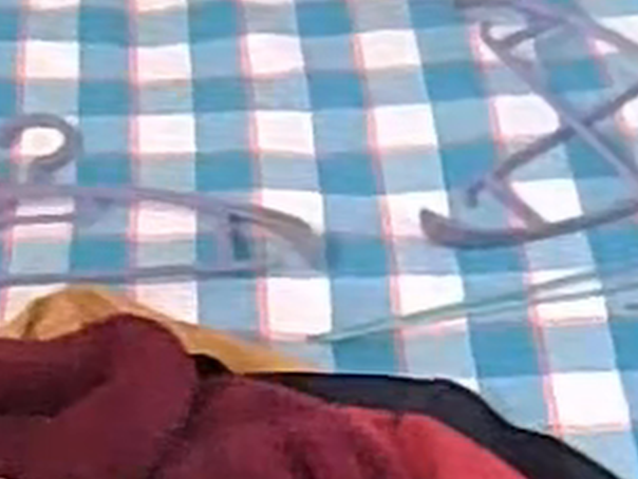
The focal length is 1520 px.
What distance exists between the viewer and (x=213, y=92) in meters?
1.18

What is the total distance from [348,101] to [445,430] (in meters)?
0.34

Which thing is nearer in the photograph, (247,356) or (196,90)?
(247,356)

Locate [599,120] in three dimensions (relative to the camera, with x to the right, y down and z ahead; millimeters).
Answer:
(202, -86, 1142)

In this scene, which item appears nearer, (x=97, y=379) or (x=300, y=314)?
(x=97, y=379)

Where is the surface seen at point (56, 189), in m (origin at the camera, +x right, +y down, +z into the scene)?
(-0.192, -0.037, 1.100)

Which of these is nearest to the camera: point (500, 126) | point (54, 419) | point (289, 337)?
point (54, 419)

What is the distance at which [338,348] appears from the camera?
40.05 inches

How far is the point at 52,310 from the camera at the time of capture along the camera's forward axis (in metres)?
1.03

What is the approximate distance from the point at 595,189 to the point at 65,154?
0.38 m

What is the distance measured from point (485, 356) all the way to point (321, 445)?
158 millimetres

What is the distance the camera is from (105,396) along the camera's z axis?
2.965 feet

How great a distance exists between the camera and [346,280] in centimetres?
105.0

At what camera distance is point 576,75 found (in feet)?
3.87

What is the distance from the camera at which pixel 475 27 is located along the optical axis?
1216 mm

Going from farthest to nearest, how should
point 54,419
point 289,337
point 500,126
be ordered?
point 500,126
point 289,337
point 54,419

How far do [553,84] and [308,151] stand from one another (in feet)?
0.63

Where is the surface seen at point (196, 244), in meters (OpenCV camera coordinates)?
(-0.086, 0.003, 1.074)

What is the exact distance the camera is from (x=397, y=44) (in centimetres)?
120.8

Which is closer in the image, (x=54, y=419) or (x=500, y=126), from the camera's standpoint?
(x=54, y=419)

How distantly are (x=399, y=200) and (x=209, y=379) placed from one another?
0.810 feet

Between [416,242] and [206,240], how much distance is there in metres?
0.15

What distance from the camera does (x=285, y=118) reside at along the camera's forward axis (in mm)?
1153
